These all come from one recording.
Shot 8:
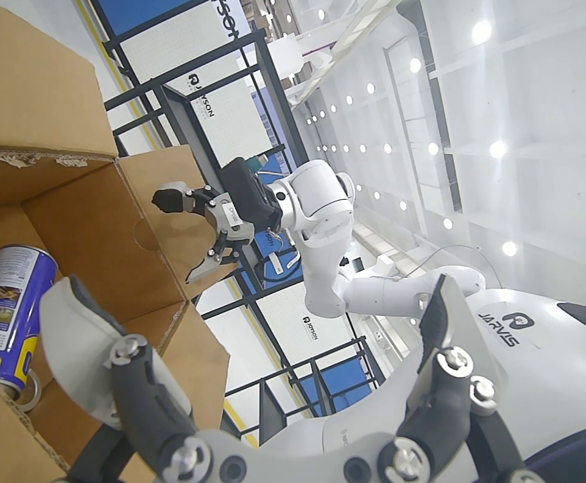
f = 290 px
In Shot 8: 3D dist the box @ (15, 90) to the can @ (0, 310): 0.20 m
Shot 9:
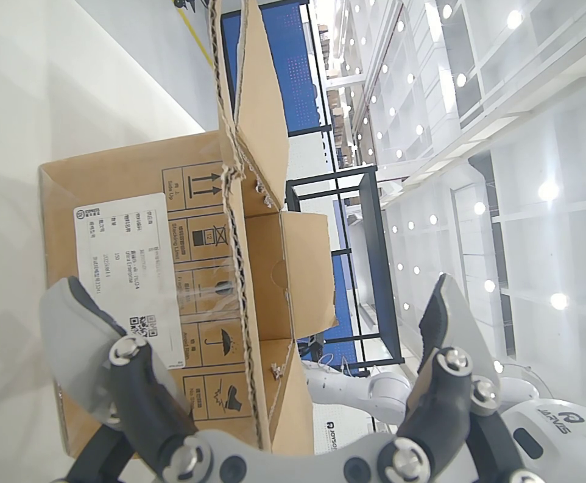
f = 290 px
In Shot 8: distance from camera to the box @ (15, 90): 0.24 m
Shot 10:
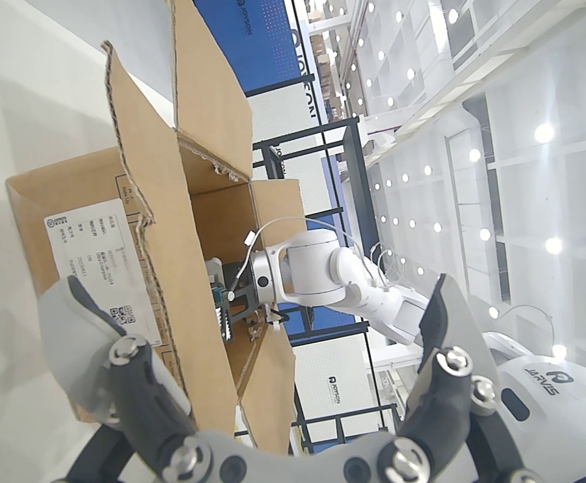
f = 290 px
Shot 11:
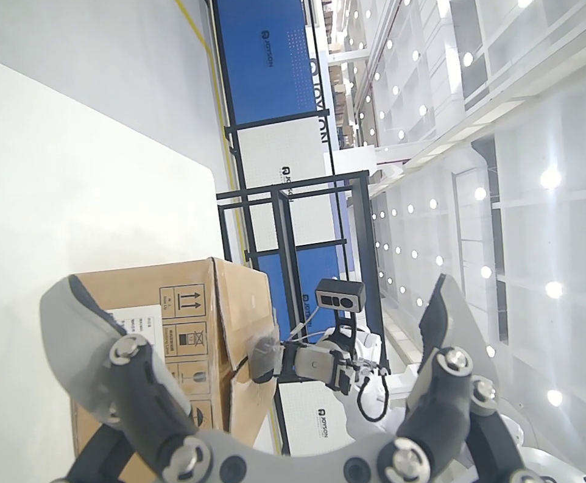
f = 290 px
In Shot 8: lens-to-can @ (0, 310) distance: 0.26 m
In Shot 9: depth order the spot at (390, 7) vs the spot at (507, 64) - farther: the spot at (390, 7)
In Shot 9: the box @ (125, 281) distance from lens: 0.20 m
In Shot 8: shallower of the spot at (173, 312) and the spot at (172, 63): the spot at (173, 312)
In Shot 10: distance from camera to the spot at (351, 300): 0.41 m
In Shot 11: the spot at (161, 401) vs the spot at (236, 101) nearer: the spot at (161, 401)
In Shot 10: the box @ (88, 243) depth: 0.25 m
